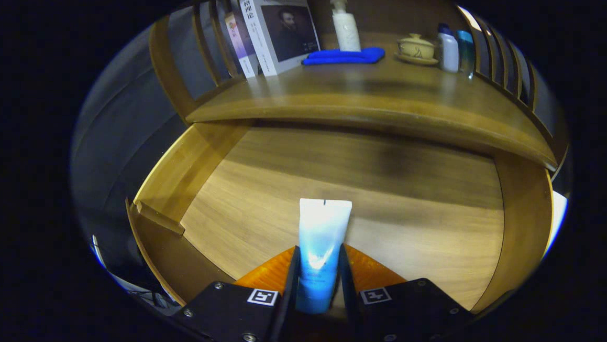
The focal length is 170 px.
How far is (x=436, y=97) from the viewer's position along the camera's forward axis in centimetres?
11.3

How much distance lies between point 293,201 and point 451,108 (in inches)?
8.01

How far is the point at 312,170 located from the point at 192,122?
0.230 meters

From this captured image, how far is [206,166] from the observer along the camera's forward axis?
27.9cm

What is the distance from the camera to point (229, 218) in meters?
0.208

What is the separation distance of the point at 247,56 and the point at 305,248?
1.318 ft

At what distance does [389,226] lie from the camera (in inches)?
5.92

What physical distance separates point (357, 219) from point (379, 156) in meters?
0.103

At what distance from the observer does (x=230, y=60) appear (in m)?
0.271

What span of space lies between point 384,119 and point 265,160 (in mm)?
193

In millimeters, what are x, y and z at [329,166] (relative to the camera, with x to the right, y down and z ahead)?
(34, -7, 223)

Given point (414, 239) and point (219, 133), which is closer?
point (414, 239)

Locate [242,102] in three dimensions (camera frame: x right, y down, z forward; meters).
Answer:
(-0.080, -0.101, 0.195)

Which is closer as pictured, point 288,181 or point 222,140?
point 288,181

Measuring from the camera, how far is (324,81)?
0.180 m

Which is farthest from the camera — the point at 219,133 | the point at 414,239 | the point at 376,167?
the point at 219,133

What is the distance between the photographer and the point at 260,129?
1.077 feet

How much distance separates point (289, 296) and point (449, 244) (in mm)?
166

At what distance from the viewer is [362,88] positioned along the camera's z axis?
0.477 feet

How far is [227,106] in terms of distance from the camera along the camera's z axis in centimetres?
20.2

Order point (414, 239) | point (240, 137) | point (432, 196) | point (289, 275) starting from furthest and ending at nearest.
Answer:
point (240, 137) > point (432, 196) > point (414, 239) > point (289, 275)

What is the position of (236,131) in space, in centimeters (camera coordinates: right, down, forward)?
(-13.5, -9.0, 31.9)

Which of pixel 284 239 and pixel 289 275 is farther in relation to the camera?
pixel 284 239
